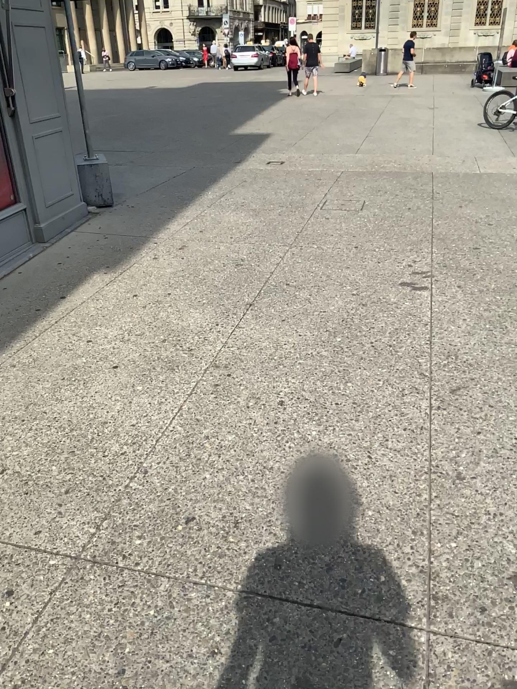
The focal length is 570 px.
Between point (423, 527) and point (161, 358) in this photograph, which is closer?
point (423, 527)

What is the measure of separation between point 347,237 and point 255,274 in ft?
3.43

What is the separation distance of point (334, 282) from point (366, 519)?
7.21ft

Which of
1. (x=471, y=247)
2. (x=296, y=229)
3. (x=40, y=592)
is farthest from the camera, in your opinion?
(x=296, y=229)

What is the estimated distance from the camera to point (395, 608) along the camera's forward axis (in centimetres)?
169

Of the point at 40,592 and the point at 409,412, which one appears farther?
the point at 409,412

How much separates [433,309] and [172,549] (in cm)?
229

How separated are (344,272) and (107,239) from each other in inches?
84.3

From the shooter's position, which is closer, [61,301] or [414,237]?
[61,301]

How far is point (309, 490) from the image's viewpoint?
2.16 m

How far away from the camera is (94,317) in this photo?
360 centimetres

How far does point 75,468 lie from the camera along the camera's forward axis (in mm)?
2307

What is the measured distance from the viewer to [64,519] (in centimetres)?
206

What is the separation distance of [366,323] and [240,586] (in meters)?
1.95

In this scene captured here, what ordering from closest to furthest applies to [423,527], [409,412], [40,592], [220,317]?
1. [40,592]
2. [423,527]
3. [409,412]
4. [220,317]

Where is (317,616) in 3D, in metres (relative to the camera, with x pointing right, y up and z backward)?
(0.18, -0.82, -1.68)

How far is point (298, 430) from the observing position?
2.50 meters

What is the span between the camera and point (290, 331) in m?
3.34

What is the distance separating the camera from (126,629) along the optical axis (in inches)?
65.3

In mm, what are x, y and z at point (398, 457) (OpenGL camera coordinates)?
(568, -485, -2303)

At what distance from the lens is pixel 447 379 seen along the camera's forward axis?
2.80 meters

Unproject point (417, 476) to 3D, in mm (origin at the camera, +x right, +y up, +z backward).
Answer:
(614, -535, -2197)

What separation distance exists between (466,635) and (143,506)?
1.14 m
